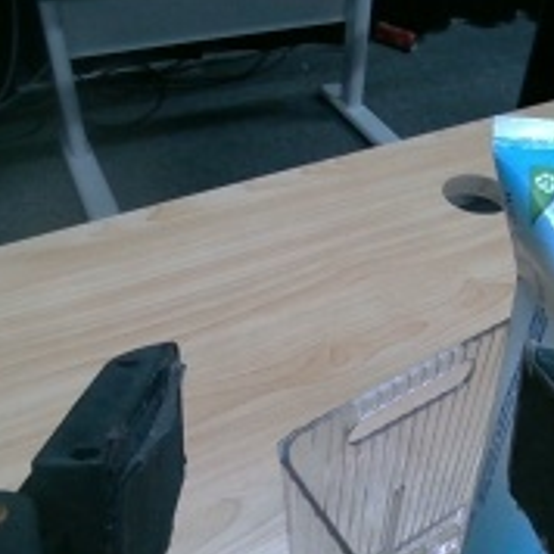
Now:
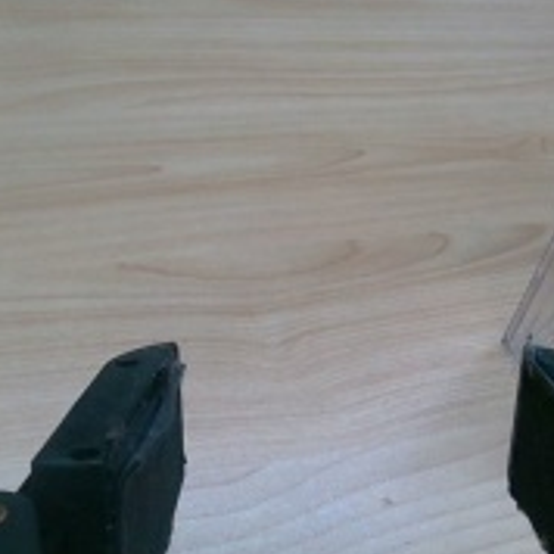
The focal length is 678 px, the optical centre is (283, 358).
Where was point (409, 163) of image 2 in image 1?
[201, 418]
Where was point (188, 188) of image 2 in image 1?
out of view
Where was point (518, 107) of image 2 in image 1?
[308, 317]
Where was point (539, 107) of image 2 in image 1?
[329, 310]
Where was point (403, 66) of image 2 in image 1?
[195, 299]
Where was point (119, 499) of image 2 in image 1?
on the gripper
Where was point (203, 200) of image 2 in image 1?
out of view
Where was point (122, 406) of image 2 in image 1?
on the gripper
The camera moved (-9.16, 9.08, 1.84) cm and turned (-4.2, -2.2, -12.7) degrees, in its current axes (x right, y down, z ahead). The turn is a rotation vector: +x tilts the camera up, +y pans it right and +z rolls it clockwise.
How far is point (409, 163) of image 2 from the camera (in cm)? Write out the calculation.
Same point in image 1: (201, 418)
Lens distortion: small
Without the rotation = (201, 418) rotated by (4.2, 2.2, 12.7) degrees = (222, 352)
Parallax in y = 352 - 163 = 189 px
Pixels from centre = 352 - 358 = -6 px
Depth = (focal length × move down - pixels from centre × move ahead) / parallax = (678 × 9.08 - (-6) × 1.84) / 189 = (6156.24 - (-11.04)) / 189 = 6167.28 / 189 = 32.6 cm
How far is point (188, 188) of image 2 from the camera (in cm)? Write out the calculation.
Same point in image 1: out of view, so can't triangulate
Estimated depth ≈ 29.4 cm
